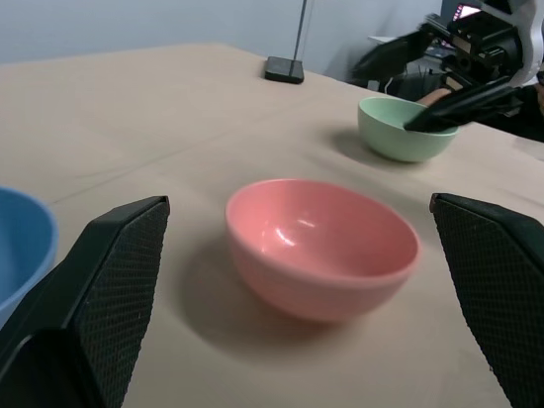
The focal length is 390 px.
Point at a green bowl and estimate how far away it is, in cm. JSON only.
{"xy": [395, 141], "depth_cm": 47.0}
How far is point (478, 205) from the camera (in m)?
0.09
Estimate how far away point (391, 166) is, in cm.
48.0
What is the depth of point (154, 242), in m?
0.09
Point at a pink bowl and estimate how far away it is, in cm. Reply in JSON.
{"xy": [323, 245], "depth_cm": 30.8}
